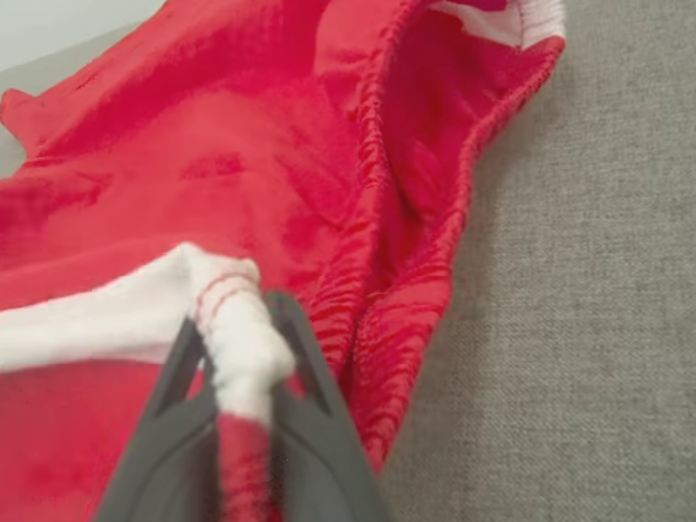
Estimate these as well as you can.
the point at column 353, row 36 z distance from camera ... 0.211 m.
point-to-point distance the point at column 641, row 246–the point at column 353, row 36 ... 0.104 m.
greater camera distance (the point at column 267, row 19, the point at column 641, row 246) ... The point at column 267, row 19.
closer: the point at column 574, row 338 or the point at column 361, row 117 ... The point at column 574, row 338.
